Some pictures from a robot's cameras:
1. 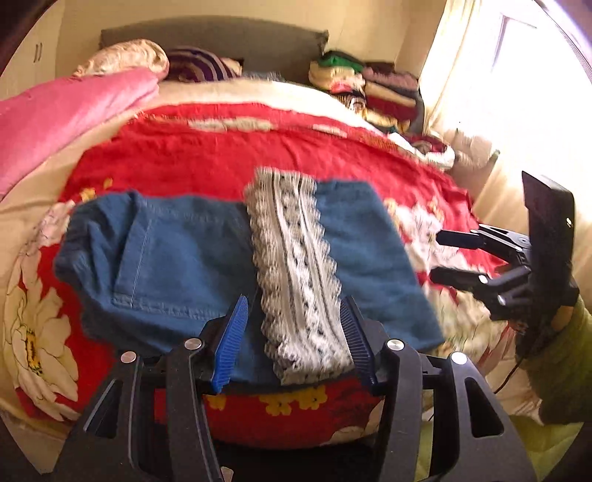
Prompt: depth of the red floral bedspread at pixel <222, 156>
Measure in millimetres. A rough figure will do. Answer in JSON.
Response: {"result_mm": 317}

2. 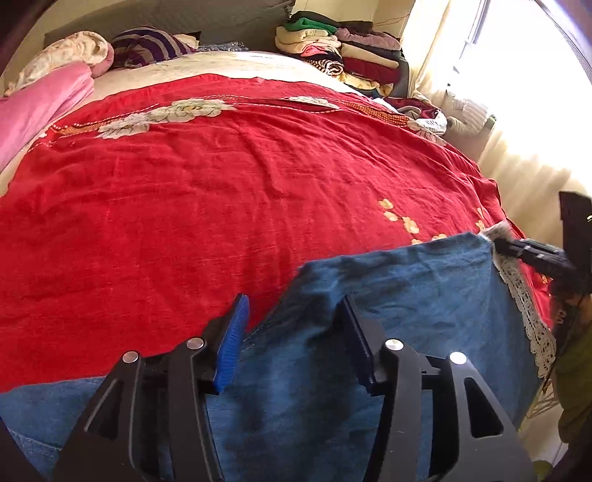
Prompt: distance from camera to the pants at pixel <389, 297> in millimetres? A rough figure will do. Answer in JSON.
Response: {"result_mm": 120}

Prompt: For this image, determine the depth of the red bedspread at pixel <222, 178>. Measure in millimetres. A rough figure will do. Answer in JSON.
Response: {"result_mm": 169}

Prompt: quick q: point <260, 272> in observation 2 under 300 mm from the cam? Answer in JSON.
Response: {"result": true}

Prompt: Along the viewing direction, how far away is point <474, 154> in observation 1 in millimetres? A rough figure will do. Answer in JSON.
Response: {"result_mm": 1193}

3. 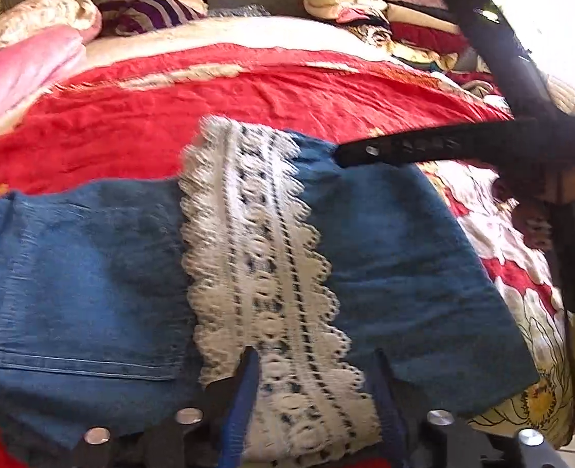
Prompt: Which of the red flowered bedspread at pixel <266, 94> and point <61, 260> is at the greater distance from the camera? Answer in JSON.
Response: {"result": "red flowered bedspread at pixel <266, 94>"}

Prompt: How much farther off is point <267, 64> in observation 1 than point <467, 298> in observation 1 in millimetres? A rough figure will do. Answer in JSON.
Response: {"result_mm": 1272}

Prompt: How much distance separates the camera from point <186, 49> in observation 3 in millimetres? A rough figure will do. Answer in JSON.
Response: {"result_mm": 573}

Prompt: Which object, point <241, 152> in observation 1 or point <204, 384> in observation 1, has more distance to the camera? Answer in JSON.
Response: {"result": "point <241, 152> in observation 1"}

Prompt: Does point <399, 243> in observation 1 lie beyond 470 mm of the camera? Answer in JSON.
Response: {"result": false}

